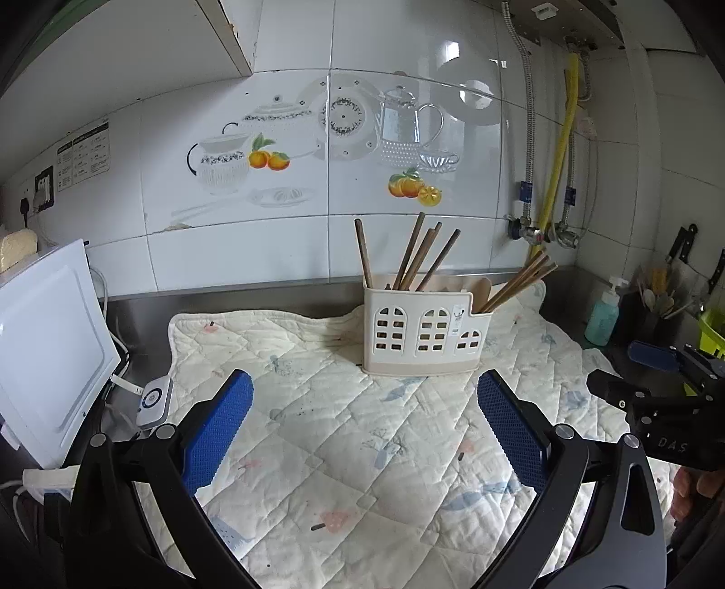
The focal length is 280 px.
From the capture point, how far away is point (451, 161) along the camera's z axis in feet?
1.450

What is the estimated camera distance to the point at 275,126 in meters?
0.359

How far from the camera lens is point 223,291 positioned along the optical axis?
1.390 ft

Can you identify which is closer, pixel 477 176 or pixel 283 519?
pixel 283 519

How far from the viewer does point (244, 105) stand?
331 mm

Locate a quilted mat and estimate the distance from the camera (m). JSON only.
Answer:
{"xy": [344, 435], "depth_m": 0.308}

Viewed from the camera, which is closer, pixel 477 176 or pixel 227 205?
pixel 227 205

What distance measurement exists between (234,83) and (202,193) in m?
0.189

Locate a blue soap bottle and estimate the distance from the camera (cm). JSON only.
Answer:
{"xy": [603, 314], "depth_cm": 45.0}

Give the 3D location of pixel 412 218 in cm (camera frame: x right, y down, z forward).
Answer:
(8.3, -13.0, 47.1)

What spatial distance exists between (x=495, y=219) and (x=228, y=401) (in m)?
0.555

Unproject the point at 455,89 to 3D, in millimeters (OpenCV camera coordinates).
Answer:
(163, -365, 384)

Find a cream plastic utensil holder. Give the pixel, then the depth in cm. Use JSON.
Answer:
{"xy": [426, 332], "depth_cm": 38.7}

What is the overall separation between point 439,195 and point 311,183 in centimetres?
22.4

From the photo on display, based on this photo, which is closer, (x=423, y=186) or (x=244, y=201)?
(x=244, y=201)

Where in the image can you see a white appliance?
(45, 344)

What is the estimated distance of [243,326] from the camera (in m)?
0.438

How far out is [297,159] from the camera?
39.0 centimetres

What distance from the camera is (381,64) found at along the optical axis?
1.134ft

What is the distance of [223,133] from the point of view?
342 mm

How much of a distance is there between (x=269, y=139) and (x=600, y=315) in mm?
734
